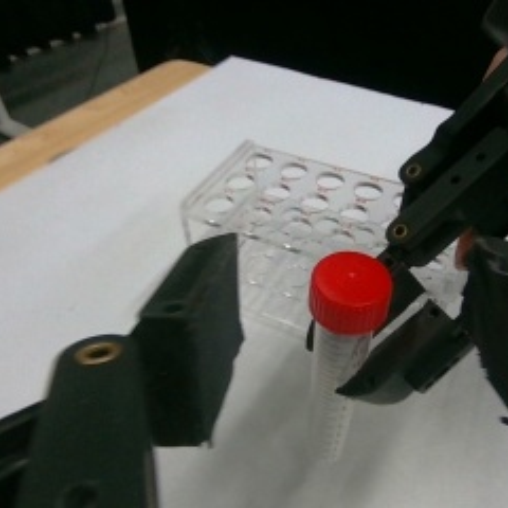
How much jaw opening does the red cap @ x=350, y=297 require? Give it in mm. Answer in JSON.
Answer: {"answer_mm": 20}
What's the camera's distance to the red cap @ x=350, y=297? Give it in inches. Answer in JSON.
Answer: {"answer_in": 4.4}
